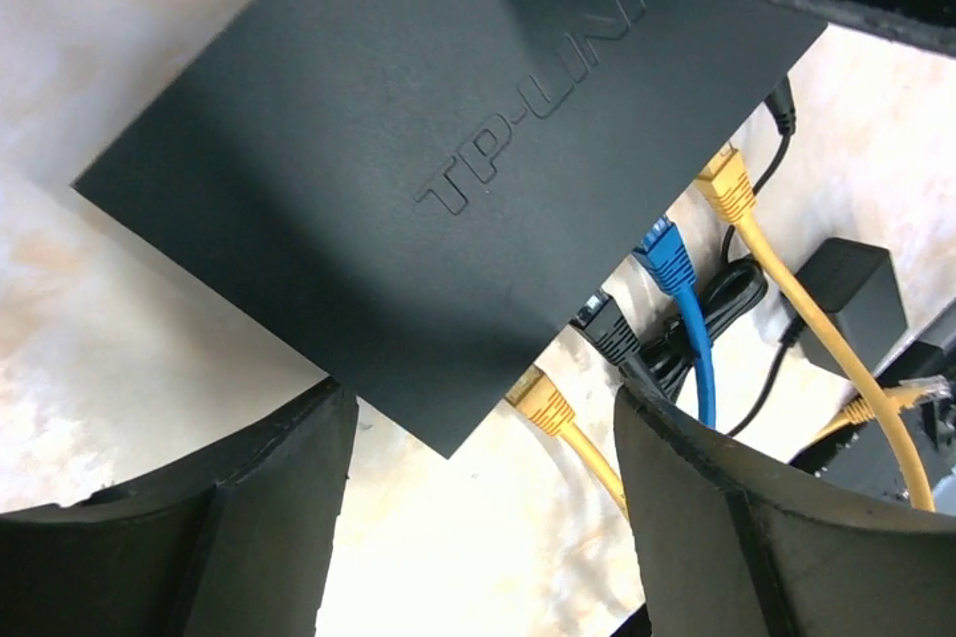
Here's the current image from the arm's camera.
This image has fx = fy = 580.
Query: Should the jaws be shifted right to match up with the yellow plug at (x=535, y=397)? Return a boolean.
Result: true
